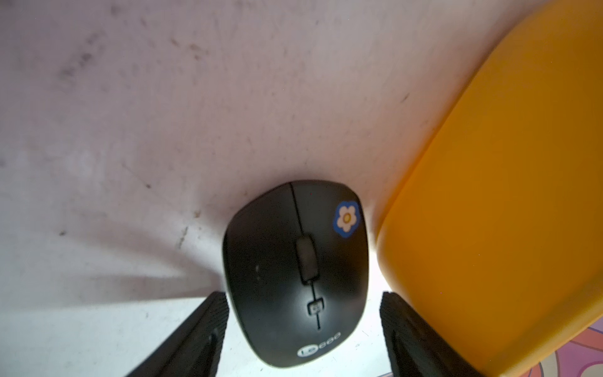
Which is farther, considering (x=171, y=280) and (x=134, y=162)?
(x=171, y=280)

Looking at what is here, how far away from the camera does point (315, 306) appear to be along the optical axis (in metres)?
0.080

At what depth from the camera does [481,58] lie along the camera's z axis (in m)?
0.085

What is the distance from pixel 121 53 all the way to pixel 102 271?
0.069 m

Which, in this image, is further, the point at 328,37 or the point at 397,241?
the point at 397,241

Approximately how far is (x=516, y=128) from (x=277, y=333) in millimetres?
104

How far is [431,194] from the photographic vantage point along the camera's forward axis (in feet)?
0.278

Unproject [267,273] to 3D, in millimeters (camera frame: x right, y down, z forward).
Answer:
(-12, 28, 72)

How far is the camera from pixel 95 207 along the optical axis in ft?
0.209

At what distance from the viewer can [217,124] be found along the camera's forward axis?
0.064 m

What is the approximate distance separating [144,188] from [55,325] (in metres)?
0.066

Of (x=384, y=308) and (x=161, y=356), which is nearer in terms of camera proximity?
(x=161, y=356)

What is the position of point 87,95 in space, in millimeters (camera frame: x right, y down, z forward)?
(-52, -20, 51)

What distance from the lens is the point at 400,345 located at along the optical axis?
0.268ft

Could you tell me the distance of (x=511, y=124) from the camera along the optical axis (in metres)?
0.066

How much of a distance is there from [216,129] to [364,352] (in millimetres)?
253

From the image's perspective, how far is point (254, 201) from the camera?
0.071 m

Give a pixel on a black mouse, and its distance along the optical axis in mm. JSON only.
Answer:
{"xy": [295, 270], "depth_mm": 74}
